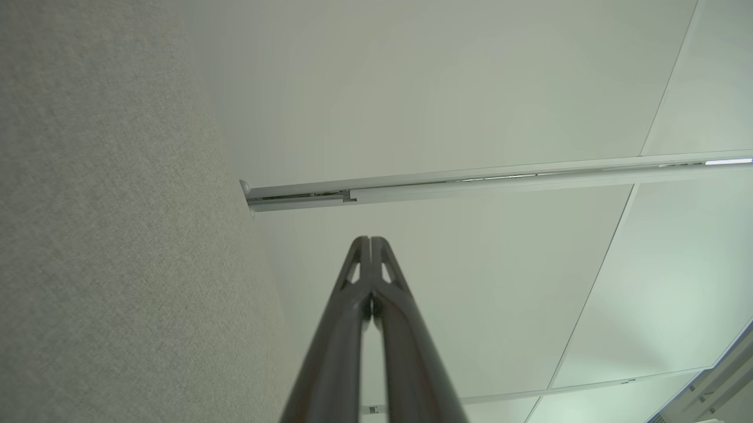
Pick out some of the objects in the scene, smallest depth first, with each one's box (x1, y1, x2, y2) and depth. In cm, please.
- white partition panel: [188, 0, 695, 187], 61.7 cm
- white partition panel: [256, 186, 630, 405], 92.1 cm
- white partition panel: [528, 374, 695, 423], 135.8 cm

